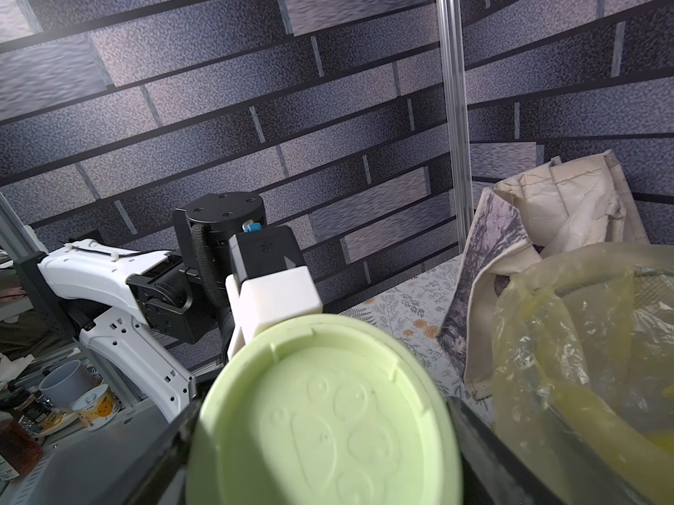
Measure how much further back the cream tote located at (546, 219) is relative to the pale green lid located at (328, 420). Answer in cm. 50.7 cm
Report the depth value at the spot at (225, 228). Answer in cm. 19.7 cm
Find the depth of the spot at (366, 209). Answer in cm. 78.3 cm
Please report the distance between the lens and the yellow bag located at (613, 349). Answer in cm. 26.0 cm
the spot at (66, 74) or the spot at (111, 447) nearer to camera the spot at (66, 74)
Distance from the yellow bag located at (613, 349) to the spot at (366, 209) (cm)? 57.8 cm
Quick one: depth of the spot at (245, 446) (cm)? 8.1 cm
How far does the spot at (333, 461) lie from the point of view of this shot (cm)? 7.9 cm
